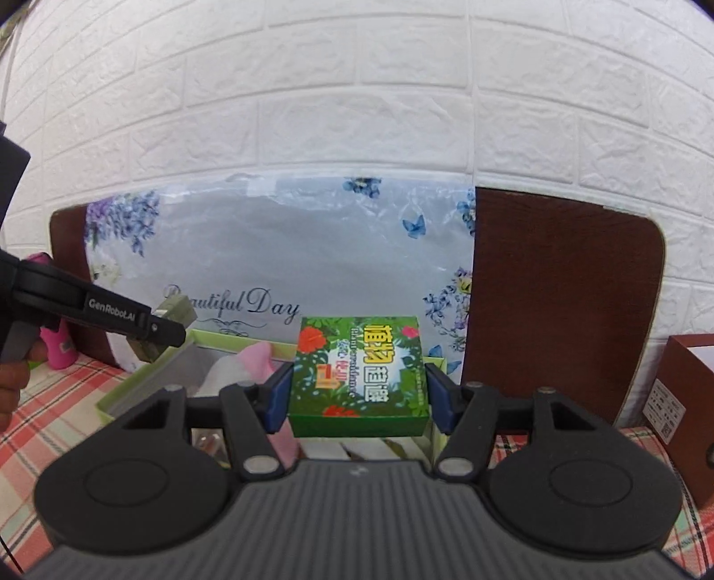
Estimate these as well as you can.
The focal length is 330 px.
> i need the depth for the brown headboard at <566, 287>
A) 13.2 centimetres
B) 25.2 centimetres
B) 25.2 centimetres
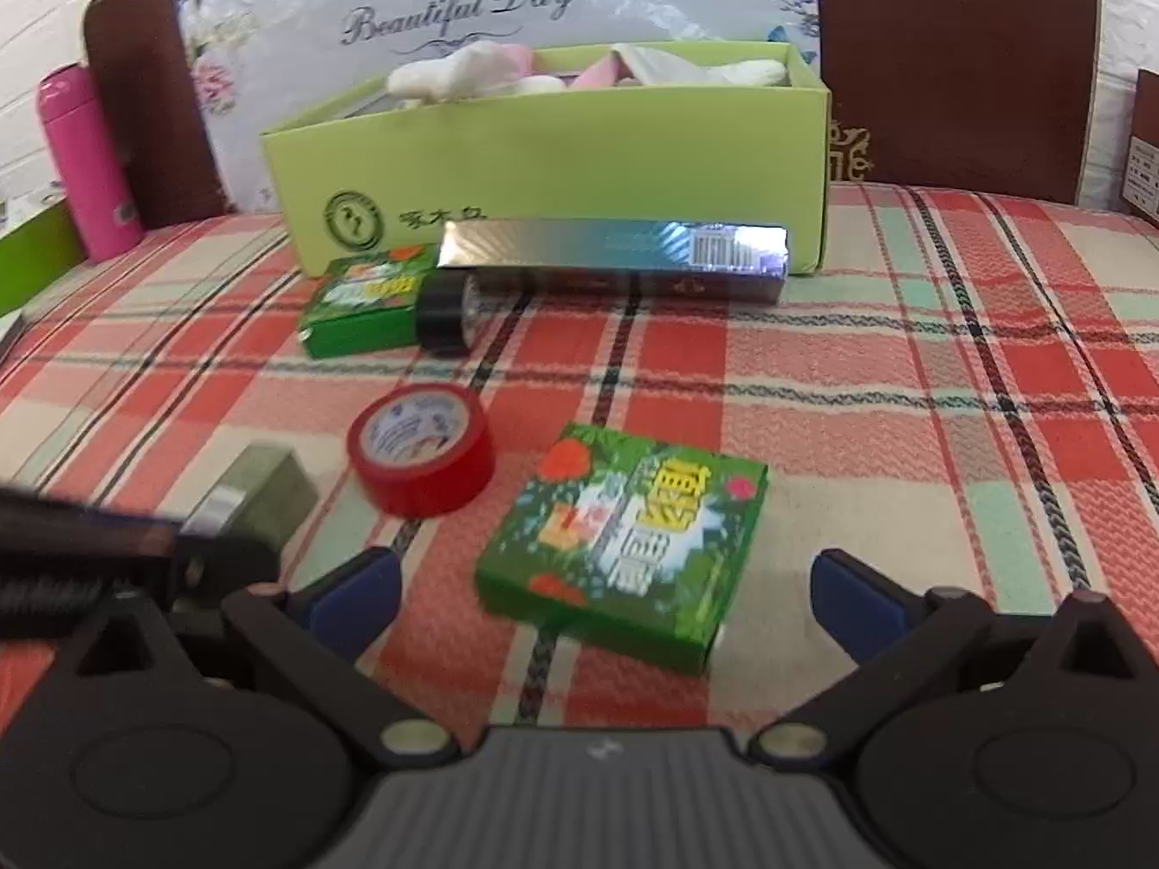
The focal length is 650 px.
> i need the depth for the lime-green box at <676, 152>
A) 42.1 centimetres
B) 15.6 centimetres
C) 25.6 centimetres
C) 25.6 centimetres
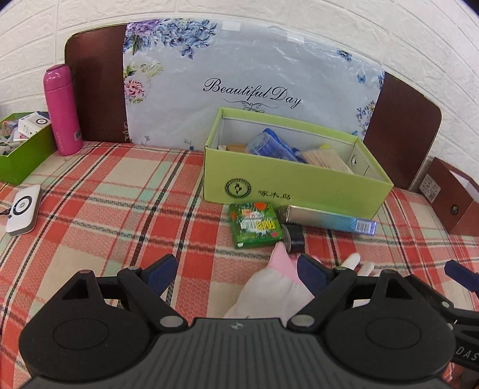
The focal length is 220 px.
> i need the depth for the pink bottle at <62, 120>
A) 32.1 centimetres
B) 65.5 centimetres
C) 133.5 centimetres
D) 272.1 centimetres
A) 32.1 centimetres
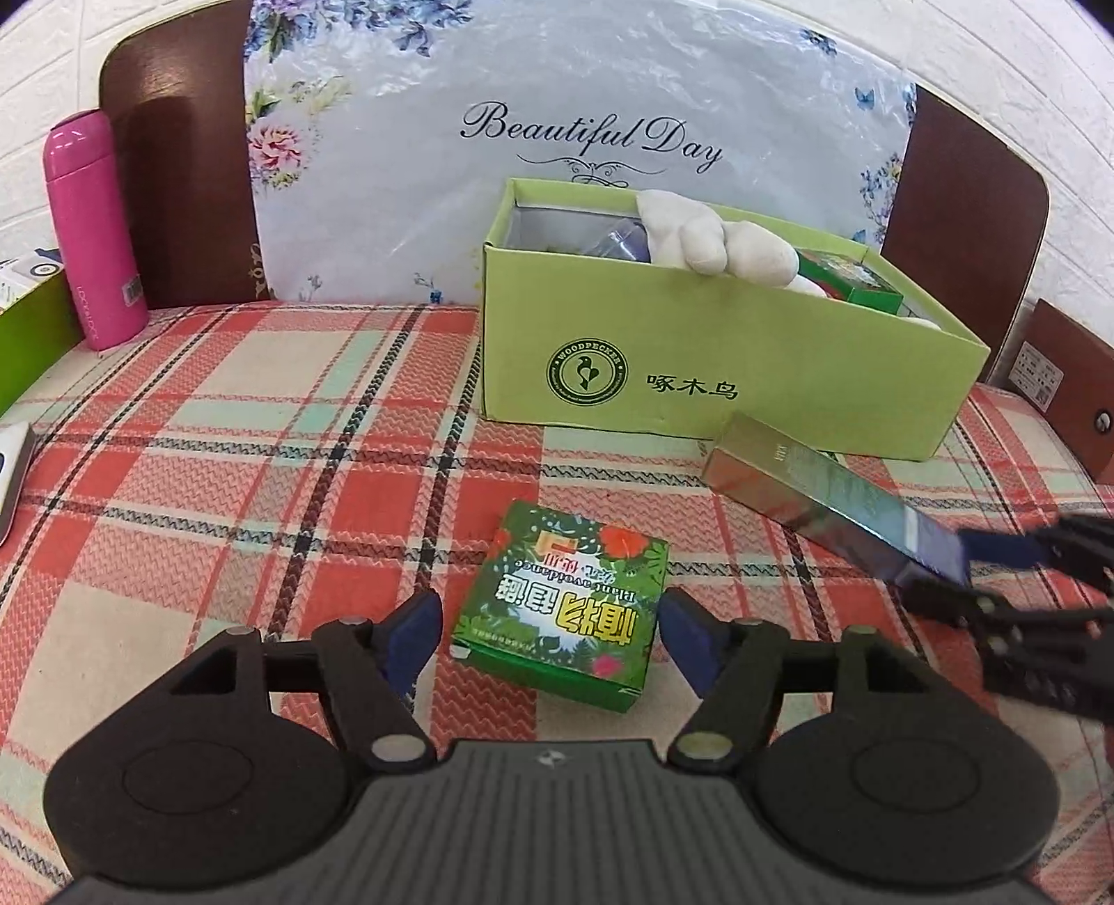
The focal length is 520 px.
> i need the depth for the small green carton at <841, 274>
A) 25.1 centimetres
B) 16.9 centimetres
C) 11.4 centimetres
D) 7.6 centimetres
A) 25.1 centimetres
